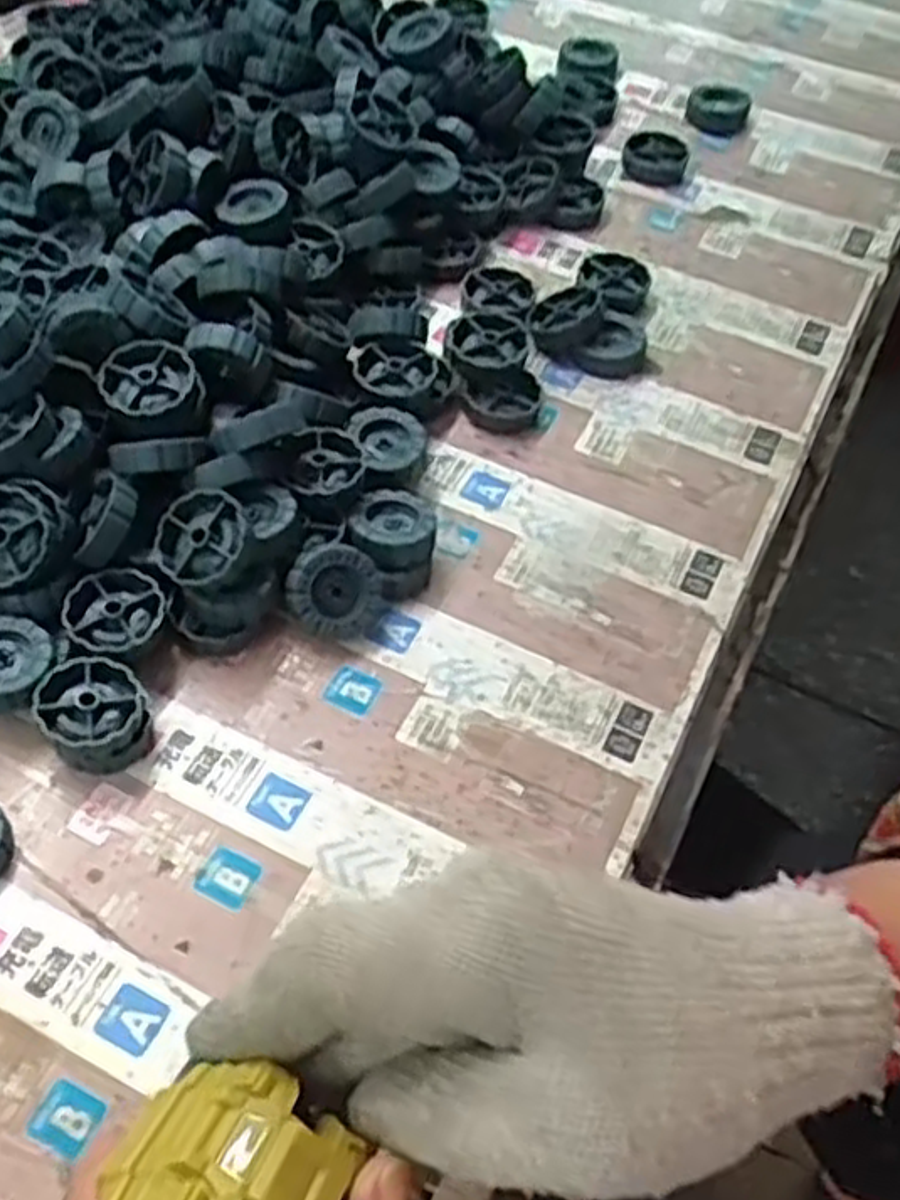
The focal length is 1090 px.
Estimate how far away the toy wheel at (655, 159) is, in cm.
61.5
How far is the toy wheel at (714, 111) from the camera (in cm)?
63.0
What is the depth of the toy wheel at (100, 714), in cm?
41.9
